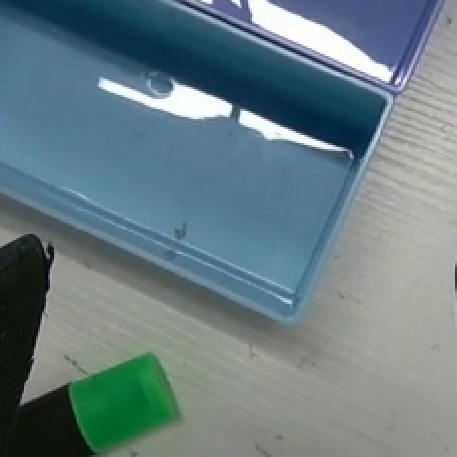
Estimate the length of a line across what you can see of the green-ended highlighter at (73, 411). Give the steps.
Real size ≈ 2.6 cm
Edges: (64, 387), (91, 456)
Size in the image = √((91 - 64)² + (456 - 387)²) = 74 px
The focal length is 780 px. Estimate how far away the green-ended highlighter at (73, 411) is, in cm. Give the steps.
Depth = focal length · real size / size in the image = 780 · 2.6 / 74 = 27.4 cm
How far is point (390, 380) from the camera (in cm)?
29.2
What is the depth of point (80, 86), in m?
0.301
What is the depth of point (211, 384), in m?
0.294
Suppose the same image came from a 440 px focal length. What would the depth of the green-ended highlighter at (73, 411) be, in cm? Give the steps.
Depth = focal length · real size / size in the image = 440 · 2.6 / 74 = 15.5 cm
